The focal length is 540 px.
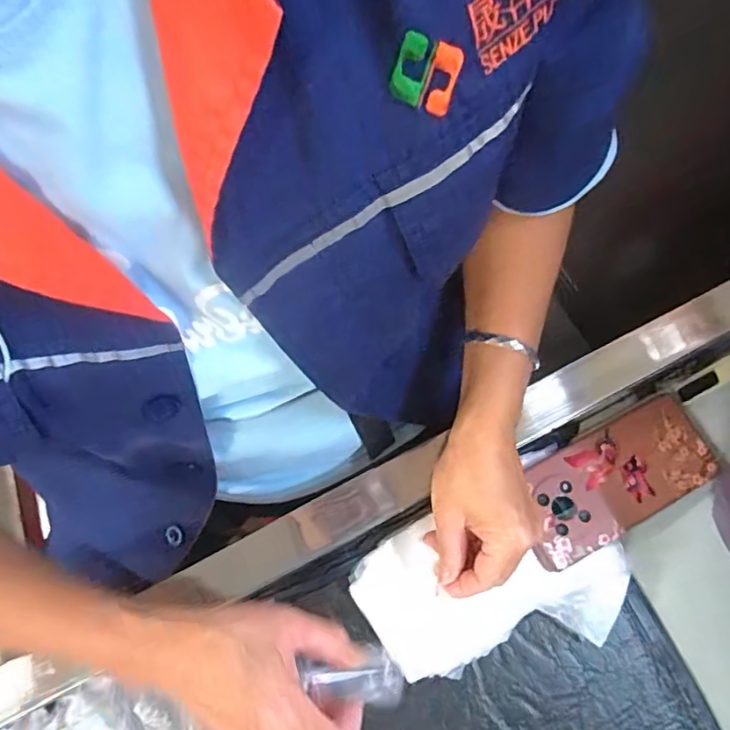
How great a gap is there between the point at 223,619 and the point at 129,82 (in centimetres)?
23.9

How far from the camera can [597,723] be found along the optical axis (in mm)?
357

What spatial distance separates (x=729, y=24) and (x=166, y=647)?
72.7 cm

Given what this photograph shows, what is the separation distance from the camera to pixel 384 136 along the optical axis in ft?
0.69

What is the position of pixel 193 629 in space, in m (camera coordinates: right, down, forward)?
(-0.090, 0.141, 0.269)

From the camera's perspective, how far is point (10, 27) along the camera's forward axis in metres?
0.16

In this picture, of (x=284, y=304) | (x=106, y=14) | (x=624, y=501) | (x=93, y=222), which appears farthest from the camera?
(x=624, y=501)

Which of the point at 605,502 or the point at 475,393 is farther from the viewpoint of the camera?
the point at 605,502

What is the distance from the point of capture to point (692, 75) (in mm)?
617

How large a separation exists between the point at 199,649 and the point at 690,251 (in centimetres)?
68.1

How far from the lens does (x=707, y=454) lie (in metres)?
0.41

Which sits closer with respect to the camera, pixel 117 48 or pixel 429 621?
pixel 117 48

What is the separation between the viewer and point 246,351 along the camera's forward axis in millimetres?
265

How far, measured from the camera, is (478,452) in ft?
1.09

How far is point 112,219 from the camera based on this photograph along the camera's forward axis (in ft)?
0.67

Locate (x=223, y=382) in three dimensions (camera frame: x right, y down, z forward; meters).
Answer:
(-0.073, 0.013, 0.288)

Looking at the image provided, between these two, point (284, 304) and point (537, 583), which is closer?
point (284, 304)

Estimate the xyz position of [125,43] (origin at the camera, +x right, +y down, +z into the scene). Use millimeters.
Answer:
(-68, -89, 175)

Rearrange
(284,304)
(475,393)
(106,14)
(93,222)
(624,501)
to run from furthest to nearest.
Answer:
(624,501)
(475,393)
(284,304)
(93,222)
(106,14)

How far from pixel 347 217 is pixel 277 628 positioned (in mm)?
213

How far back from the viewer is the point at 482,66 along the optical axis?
0.20 m

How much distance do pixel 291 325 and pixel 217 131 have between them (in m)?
0.09

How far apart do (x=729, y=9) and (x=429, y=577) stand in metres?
0.61
